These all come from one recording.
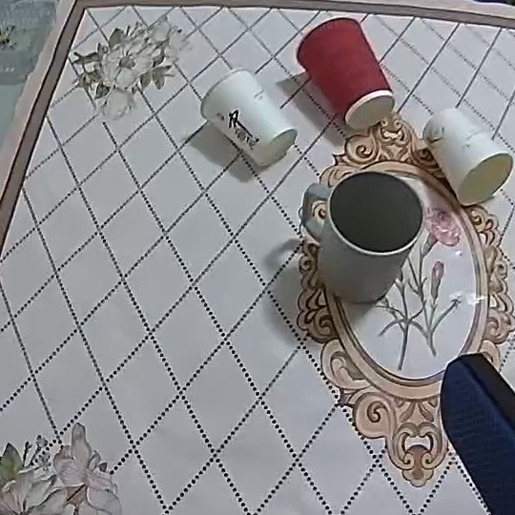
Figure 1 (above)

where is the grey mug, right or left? right
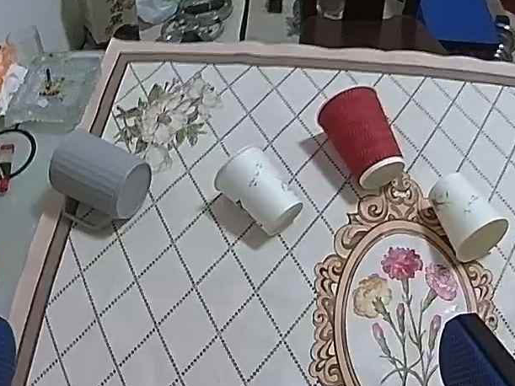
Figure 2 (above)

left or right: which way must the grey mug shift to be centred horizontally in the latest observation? right
